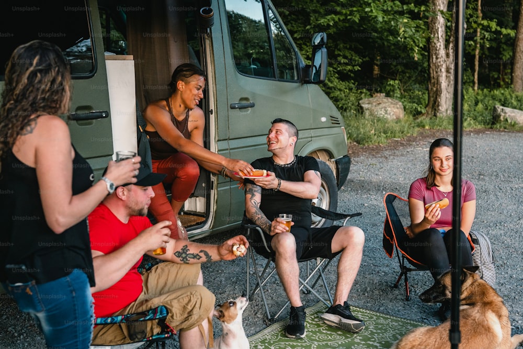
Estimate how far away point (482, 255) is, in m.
3.508
